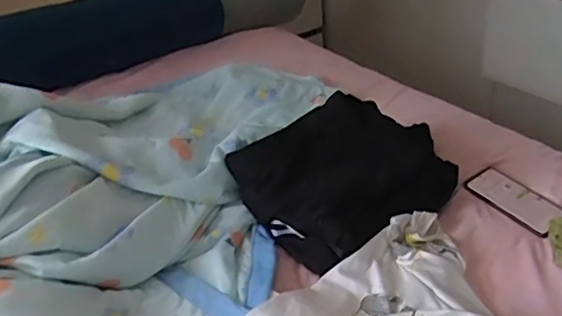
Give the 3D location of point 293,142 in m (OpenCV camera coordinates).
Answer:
(0.021, -0.024, 0.910)

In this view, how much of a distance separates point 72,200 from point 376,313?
0.419 metres

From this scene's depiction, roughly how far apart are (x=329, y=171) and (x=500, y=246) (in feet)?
0.908

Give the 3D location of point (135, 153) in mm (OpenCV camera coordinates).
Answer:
(-219, -6, 919)

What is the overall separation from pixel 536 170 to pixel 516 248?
19.8cm

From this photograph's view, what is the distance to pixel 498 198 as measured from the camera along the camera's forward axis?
908 millimetres

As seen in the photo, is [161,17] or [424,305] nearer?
[424,305]

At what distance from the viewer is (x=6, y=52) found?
131.0 cm

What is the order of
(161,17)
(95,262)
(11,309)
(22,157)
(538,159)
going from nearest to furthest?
(11,309)
(95,262)
(22,157)
(538,159)
(161,17)

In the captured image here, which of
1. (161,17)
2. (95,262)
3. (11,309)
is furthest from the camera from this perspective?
(161,17)

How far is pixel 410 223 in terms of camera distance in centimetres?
83.0

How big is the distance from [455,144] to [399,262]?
30.6cm

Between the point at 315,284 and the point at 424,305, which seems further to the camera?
the point at 315,284

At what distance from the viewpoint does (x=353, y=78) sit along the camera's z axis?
53.94 inches

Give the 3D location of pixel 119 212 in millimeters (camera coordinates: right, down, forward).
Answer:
(-222, 76, 839)

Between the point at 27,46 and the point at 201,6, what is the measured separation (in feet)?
1.401

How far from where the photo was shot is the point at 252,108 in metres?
1.154

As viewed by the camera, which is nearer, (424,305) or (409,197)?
(424,305)

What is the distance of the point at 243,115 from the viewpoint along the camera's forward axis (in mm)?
1141

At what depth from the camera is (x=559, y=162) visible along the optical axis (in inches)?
38.15

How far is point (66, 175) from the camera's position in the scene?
84.8 cm

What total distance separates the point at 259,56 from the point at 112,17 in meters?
0.355

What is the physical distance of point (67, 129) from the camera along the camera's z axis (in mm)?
938
